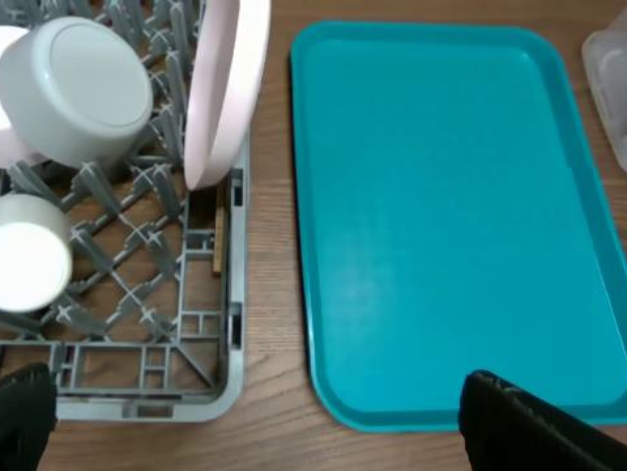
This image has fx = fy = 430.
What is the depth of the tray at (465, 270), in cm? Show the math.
Actual size ≈ 30.4 cm
Edges: (300, 230), (610, 216)
Size in the image = sqrt((610 - 300)^2 + (230 - 216)^2) = 310 px
Depth = focal length * actual size / size in the image = 430 * 30.4 / 310 = 42.2 cm
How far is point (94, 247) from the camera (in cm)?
31.0
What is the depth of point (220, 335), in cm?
34.3
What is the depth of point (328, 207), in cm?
40.3
